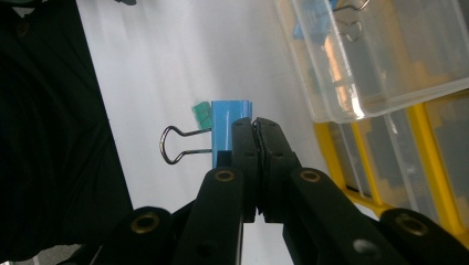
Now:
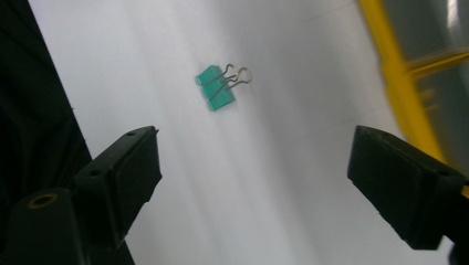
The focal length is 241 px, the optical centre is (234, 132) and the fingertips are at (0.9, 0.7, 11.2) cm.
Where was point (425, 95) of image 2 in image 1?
[334, 133]
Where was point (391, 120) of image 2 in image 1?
[317, 148]
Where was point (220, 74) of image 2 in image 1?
[208, 108]
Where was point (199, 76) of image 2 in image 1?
[195, 107]
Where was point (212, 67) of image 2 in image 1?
[204, 103]
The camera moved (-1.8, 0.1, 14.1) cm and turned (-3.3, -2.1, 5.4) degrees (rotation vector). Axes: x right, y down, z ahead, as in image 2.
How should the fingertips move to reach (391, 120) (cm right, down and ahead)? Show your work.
Match in image 1: (317, 148)
Lens distortion: small
Corrected for the turn = (317, 148) rotated by (3.3, 2.1, -5.4) degrees = (327, 126)
Shift in x = 327 - 391 = -64 px
Pixels from centre = 327 - 234 = 93 px
Depth = (focal length × move right - pixels from centre × move ahead) / shift = (241 × (-1.8) - 93 × 14.1) / (-64) = (-433.8 - 1311.3) / (-64) = -1745.1 / (-64) = 27.3 cm
Right of the camera ≈ 18.0 cm
Down from the camera ≈ -1.3 cm
Offset = (right, down, depth) - fingertips = (18.0, -1.3, 27.3) - (0.9, 0.7, 11.2) = (17.1, -2.0, 16.1) cm
Would closing now pinch that exact spot? no
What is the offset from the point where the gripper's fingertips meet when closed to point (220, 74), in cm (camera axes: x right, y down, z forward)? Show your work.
Match in image 1: (208, 108)
Lens distortion: small
Corrected for the turn = (208, 108) rotated by (3.3, 2.1, -5.4) degrees = (214, 96)
Shift in y = 96 - 74 = 22 px
Pixels from centre = 96 - 132 = -36 px
Depth = (focal length × move down - pixels from centre × move ahead) / shift = (241 × 0.1 - (-36) × 14.1) / 22 = (24.1 - (-507.6)) / 22 = 531.7 / 22 = 24.2 cm
Right of the camera = (x - centre x) × depth / focal length = (220 - 234) × 24.2 / 241 = -1.4 cm
Down from the camera = (y - centre y) × depth / focal length = (74 - 132) × 24.2 / 241 = -5.8 cm
Offset = (right, down, depth) - fingertips = (-1.4, -5.8, 24.2) - (0.9, 0.7, 11.2) = (-2.3, -6.5, 13.0) cm
Would closing now pinch that exact spot? no
